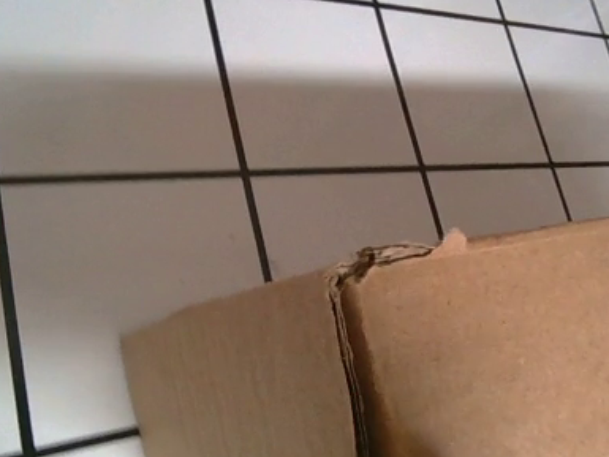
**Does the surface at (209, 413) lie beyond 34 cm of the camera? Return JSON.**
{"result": false}

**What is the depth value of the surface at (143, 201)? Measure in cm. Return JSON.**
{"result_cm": 25.9}

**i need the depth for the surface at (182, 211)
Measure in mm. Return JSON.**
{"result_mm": 265}

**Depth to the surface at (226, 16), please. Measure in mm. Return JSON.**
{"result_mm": 310}

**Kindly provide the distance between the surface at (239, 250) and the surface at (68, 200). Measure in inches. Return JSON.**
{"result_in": 2.7}

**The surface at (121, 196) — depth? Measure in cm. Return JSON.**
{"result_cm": 25.6}

